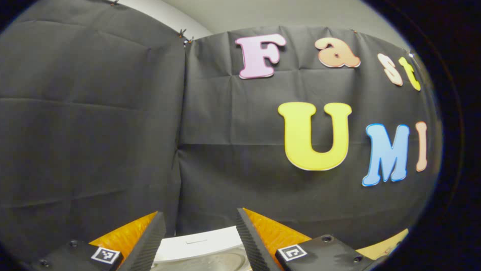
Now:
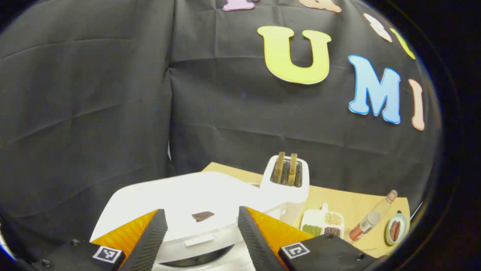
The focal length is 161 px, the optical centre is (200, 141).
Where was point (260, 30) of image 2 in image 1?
[281, 108]
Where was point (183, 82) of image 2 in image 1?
[194, 168]
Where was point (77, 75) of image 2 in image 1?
[77, 151]
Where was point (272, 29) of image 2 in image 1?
[294, 107]
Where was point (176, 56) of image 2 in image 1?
[187, 136]
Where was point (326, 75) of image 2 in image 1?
[345, 156]
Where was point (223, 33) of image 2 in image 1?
[240, 111]
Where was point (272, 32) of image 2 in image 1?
[293, 111]
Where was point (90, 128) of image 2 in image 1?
[92, 212]
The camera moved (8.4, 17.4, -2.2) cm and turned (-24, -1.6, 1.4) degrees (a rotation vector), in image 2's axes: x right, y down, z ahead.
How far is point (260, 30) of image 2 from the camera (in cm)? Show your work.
Match in image 1: (281, 108)
Lens distortion: too large to triangulate
Depth ≈ 54.3 cm
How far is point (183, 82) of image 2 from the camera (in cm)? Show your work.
Match in image 1: (194, 168)
Lens distortion: too large to triangulate
Depth ≈ 84.0 cm
